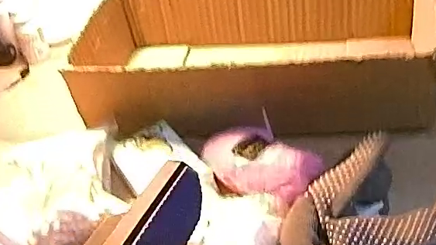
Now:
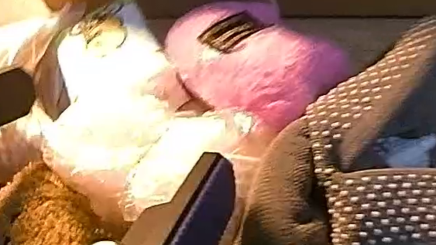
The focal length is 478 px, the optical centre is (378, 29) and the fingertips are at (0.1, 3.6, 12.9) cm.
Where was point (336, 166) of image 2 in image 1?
[330, 216]
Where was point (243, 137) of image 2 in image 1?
[271, 207]
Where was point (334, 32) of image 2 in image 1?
[311, 144]
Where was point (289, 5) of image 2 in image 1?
[277, 128]
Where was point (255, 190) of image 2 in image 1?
[285, 232]
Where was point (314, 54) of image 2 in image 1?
[304, 159]
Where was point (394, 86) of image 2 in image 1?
[356, 173]
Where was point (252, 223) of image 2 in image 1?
out of view
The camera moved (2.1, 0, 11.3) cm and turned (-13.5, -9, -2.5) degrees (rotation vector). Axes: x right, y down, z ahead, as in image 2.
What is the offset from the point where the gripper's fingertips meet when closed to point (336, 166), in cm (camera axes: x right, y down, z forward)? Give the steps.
Same point in image 1: (330, 216)
Lens distortion: too large to triangulate
Estimated depth ≈ 12.7 cm
Right of the camera ≈ -1.2 cm
Down from the camera ≈ 3.8 cm
From the fingertips = (right, down, depth) − fingertips = (-1.2, 3.8, 12.7) − (0.1, 3.6, 12.9) = (-1.3, 0.2, -0.2) cm
Is that point where the fingertips would close? yes
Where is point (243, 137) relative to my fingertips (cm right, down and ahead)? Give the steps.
Same point in image 1: (271, 207)
Lens distortion: too large to triangulate
Estimated depth ≈ 14.2 cm
Right of the camera ≈ -4.2 cm
Down from the camera ≈ 3.4 cm
From the fingertips = (right, down, depth) − fingertips = (-4.2, 3.4, 14.2) − (0.1, 3.6, 12.9) = (-4.3, -0.2, 1.3) cm
Is that point where the fingertips would close? maybe
